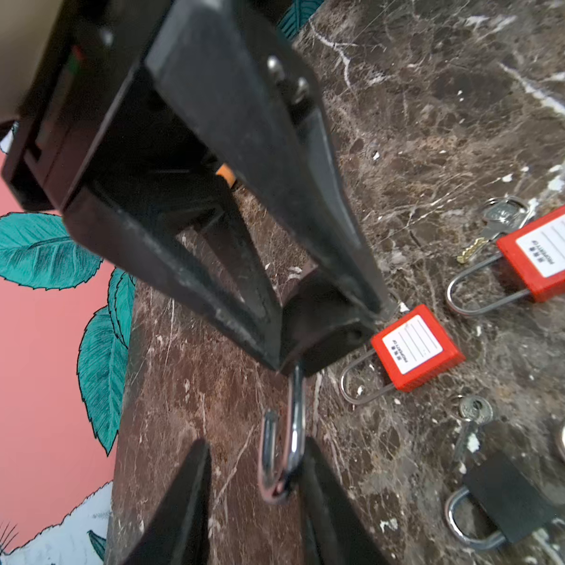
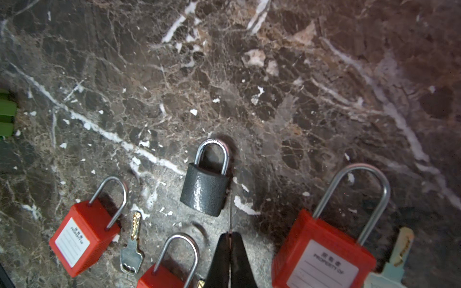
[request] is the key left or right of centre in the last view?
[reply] left
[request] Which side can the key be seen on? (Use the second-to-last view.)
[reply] right
